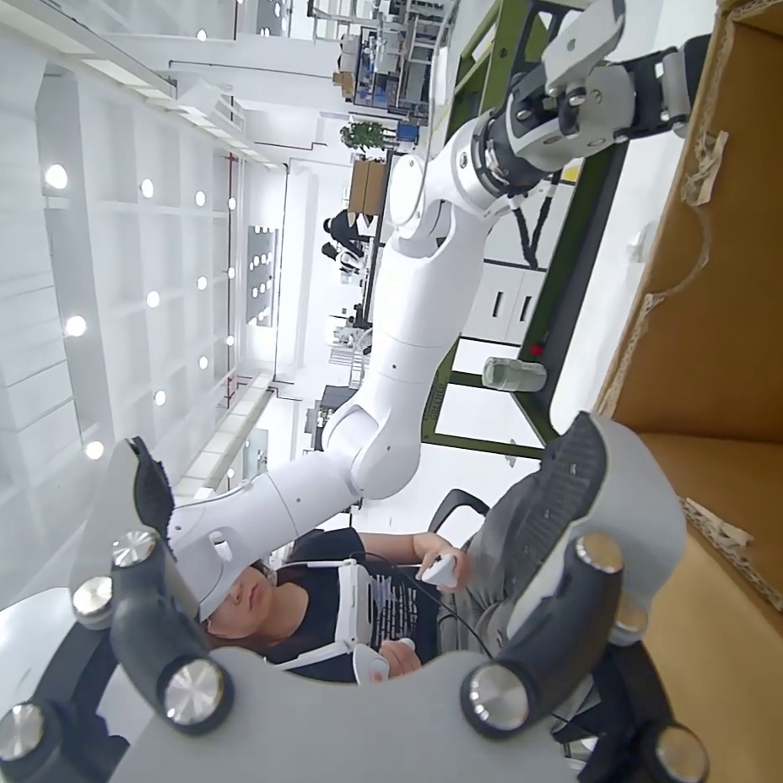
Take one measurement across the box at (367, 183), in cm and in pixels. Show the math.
True size ≈ 20.9 cm
Edges: (364, 213), (371, 161)
Apparent size = √((371 - 364)² + (213 - 161)²) = 52 px
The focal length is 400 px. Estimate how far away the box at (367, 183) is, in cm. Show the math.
Depth = focal length × true size / apparent size = 400 × 20.9 / 52 = 160.8 cm
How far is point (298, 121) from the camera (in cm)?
600.3
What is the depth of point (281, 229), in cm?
679.8
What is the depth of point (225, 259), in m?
7.217
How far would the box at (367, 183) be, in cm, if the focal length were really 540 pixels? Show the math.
Depth = focal length × true size / apparent size = 540 × 20.9 / 52 = 217.0 cm
